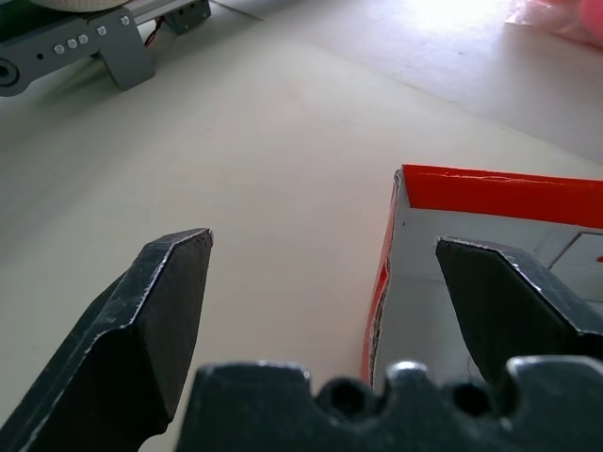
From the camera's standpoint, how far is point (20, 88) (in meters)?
0.296

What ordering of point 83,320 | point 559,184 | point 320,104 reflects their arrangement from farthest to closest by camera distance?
1. point 320,104
2. point 559,184
3. point 83,320

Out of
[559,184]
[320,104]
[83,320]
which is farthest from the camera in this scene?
[320,104]

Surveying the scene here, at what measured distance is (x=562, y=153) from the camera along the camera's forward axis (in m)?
0.262

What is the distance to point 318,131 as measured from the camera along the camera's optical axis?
0.980 feet

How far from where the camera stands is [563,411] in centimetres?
4.7

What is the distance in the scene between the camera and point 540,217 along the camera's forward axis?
15.8cm

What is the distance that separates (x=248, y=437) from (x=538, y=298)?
0.053 metres

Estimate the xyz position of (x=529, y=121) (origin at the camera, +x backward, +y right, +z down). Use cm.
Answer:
(-28.5, 17.9, -8.1)

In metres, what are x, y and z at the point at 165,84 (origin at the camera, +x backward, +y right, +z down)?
(-0.358, -0.128, -0.137)

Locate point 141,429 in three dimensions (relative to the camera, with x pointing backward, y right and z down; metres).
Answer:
(-0.066, -0.028, 0.036)

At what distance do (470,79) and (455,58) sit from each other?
0.115 feet

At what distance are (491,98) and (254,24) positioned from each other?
268mm

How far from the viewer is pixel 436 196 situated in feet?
0.524

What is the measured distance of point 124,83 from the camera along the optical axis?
1.147 ft

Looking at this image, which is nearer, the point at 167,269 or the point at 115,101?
the point at 167,269

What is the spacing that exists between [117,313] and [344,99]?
298 mm

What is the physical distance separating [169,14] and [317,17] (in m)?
0.163

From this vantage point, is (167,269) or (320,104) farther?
(320,104)

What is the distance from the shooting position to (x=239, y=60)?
0.373 m

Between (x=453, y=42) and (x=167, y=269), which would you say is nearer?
(x=167, y=269)

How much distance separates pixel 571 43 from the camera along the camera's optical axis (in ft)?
1.119

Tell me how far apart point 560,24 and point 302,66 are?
0.242m
